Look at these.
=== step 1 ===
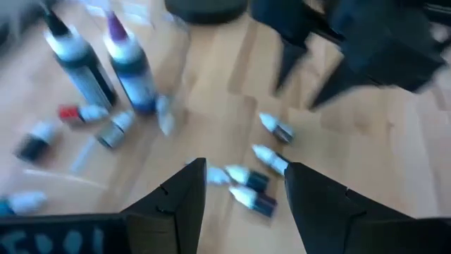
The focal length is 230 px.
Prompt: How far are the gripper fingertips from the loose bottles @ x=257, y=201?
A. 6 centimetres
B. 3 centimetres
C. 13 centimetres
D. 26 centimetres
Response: C.

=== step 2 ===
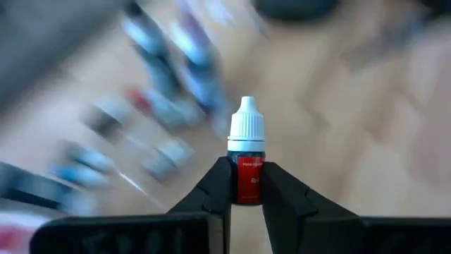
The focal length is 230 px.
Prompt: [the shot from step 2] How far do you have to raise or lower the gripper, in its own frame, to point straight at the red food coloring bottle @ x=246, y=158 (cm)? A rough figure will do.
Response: 1 centimetre up

